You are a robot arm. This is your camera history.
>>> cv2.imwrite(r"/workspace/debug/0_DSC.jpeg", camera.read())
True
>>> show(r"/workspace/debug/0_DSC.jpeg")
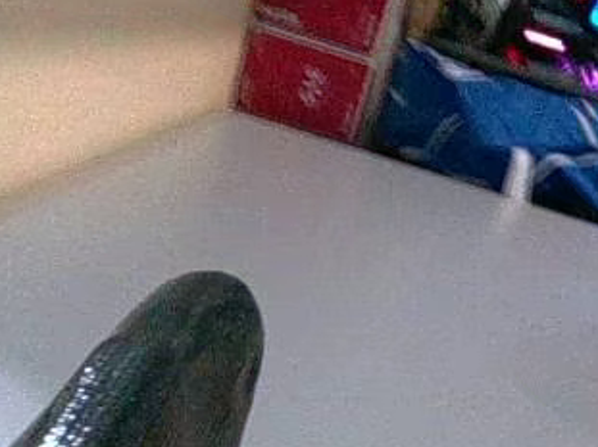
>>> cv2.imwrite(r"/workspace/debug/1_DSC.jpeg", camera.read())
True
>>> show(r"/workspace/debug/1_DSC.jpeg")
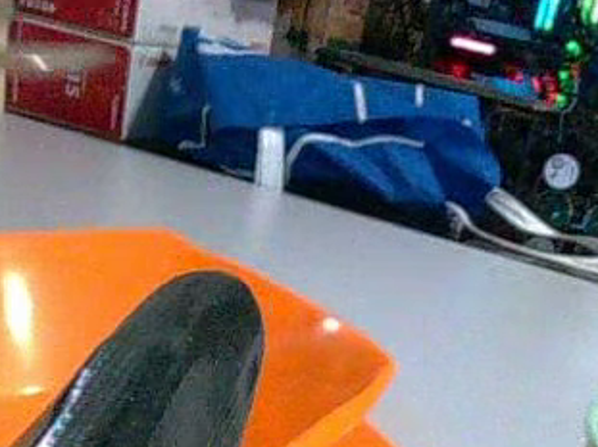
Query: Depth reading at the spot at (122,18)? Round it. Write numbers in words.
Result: Eighty-five centimetres.
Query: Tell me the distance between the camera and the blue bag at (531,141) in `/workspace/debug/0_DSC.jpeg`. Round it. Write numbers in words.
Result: Eighty-six centimetres.
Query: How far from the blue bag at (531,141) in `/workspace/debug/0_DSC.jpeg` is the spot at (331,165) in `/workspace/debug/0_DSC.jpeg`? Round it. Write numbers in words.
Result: Twenty-five centimetres.
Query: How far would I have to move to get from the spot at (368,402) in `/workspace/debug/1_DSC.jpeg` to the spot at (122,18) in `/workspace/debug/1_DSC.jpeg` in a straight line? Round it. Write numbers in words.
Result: Seventy centimetres.
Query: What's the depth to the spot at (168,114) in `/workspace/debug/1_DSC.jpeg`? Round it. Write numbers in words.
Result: Eighty-eight centimetres.
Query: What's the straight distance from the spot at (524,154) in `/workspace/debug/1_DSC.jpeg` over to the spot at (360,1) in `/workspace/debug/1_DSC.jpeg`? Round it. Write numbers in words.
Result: Forty centimetres.
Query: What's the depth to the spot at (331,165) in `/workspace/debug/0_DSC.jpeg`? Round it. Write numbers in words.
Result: Seventy-seven centimetres.
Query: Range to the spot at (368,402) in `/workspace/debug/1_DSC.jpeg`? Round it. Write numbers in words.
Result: Twenty-four centimetres.
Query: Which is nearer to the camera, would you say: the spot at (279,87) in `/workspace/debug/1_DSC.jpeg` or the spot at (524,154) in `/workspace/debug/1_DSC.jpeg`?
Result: The spot at (279,87) in `/workspace/debug/1_DSC.jpeg`.
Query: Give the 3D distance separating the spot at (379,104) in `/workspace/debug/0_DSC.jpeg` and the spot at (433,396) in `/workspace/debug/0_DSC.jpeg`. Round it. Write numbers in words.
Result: Sixty-two centimetres.
